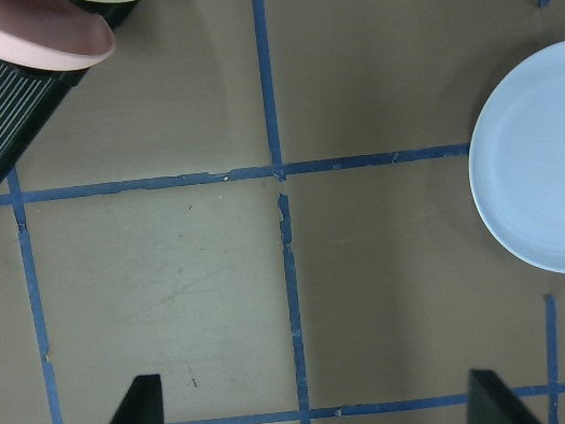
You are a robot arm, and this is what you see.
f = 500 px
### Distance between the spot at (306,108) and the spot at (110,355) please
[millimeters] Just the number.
295

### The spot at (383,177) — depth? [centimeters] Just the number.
45.1

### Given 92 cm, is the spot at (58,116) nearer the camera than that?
yes

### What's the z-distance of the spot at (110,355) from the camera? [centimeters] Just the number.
47.3

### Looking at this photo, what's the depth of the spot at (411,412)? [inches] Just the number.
19.2

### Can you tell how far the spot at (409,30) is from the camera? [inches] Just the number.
17.0

